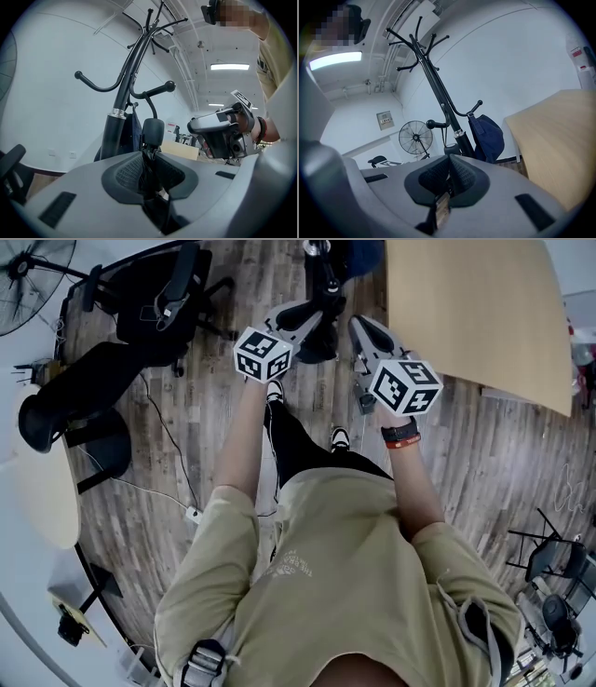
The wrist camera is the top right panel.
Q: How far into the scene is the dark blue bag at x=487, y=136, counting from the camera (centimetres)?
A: Its depth is about 21.8 centimetres.
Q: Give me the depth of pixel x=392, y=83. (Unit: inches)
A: I'd say 79.4 inches.
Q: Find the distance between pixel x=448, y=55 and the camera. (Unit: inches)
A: That's 41.4 inches.
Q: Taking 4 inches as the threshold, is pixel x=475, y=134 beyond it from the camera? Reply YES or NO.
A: YES
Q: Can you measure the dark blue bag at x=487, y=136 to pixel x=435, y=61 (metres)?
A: My estimate is 1.656 metres.
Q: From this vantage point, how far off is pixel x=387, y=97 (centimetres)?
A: Estimated at 210.0 centimetres.
